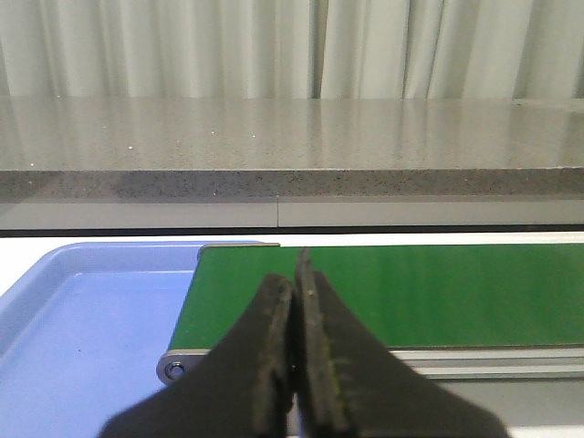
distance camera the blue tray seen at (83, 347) That's 40.0 cm.
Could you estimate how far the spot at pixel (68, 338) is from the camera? It's 41.1 cm away.
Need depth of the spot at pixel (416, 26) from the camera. Estimated at 108.6 cm.
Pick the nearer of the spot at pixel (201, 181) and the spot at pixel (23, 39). The spot at pixel (201, 181) is closer.
